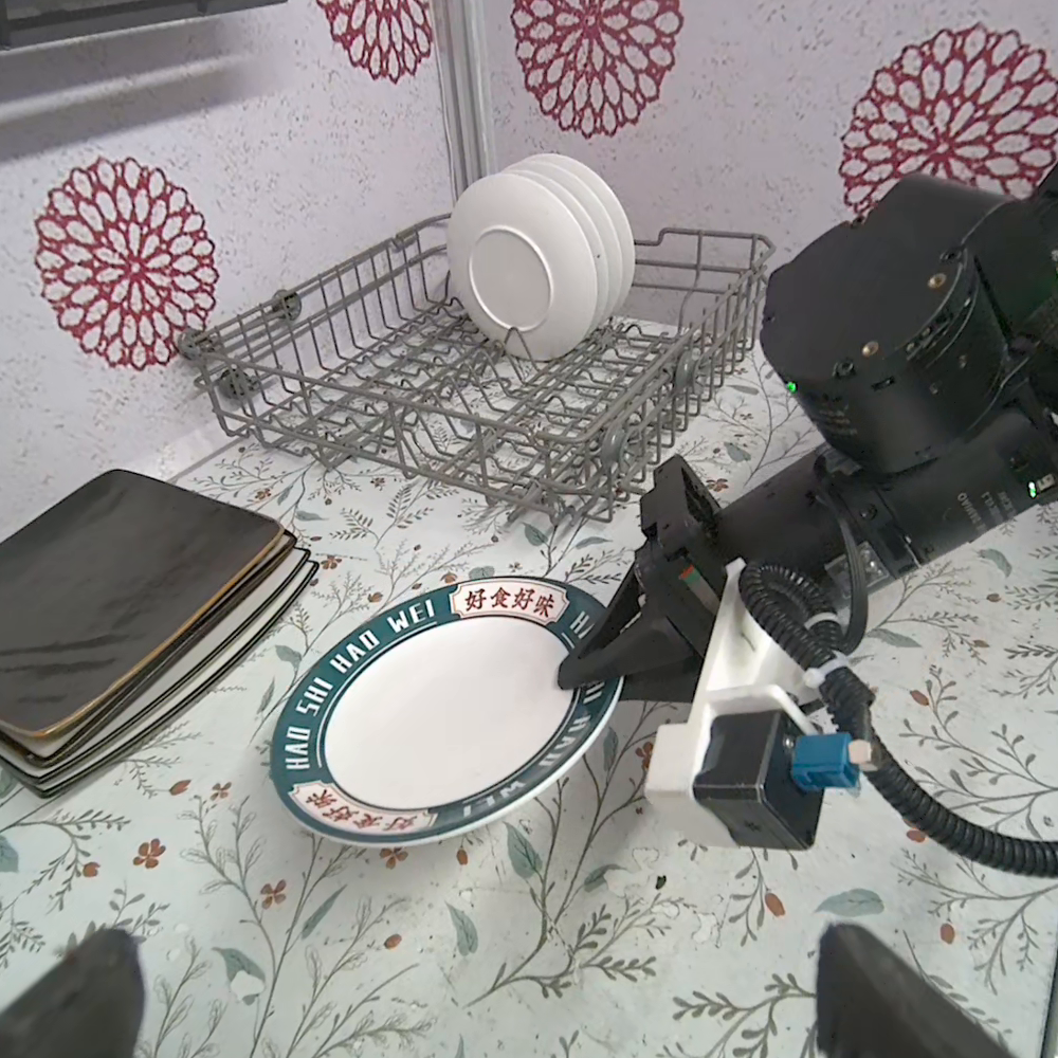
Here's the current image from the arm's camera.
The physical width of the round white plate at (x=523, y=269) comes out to 13.8 centimeters.
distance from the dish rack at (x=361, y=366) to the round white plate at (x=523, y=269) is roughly 24.6 centimeters
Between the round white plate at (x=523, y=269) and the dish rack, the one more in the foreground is the round white plate.
